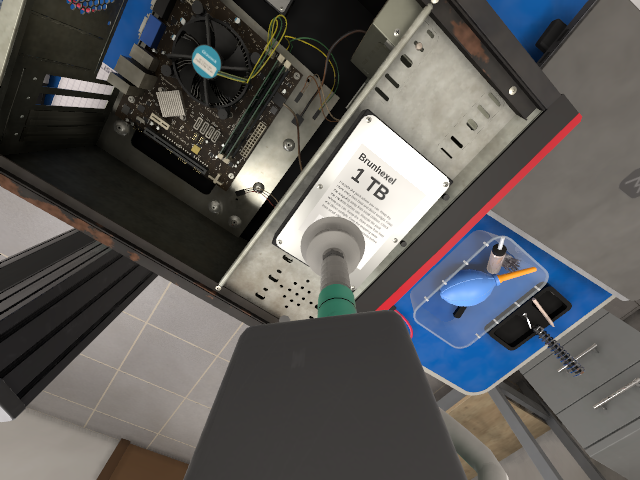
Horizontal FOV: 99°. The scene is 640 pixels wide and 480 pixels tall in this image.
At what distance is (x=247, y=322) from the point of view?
31.8 centimetres

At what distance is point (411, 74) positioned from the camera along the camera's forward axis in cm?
23.2

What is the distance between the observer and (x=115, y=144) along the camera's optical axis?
1.277 feet

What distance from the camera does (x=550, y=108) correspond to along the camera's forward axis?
23.5cm

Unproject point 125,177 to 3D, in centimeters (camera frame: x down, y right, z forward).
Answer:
(-8.6, -26.8, 37.7)

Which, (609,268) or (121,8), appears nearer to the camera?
(121,8)

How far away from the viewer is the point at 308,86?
14.40 inches

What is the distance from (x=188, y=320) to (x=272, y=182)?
1.248 m

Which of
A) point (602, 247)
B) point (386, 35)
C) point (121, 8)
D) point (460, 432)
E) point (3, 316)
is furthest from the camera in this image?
point (602, 247)

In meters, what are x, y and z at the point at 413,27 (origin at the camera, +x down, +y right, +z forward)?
(-0.166, 0.073, 0.214)

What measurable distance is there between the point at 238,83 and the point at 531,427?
197.2 centimetres

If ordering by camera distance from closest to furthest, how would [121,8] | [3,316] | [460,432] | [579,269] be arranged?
[460,432], [121,8], [3,316], [579,269]

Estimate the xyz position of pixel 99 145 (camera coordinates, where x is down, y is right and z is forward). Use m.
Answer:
(-0.135, -0.314, 0.389)

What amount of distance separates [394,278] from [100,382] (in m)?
1.979

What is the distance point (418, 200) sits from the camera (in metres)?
0.250

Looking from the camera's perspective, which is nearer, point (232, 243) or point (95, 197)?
point (95, 197)

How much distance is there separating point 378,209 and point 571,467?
193.4 cm

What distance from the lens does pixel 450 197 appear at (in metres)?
0.270

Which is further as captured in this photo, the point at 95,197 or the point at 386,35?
the point at 95,197

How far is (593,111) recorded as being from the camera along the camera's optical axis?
1.123ft

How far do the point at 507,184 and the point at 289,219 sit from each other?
0.687 feet

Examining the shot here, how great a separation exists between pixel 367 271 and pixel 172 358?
1.605 m

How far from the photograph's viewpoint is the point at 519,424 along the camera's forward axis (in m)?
1.083
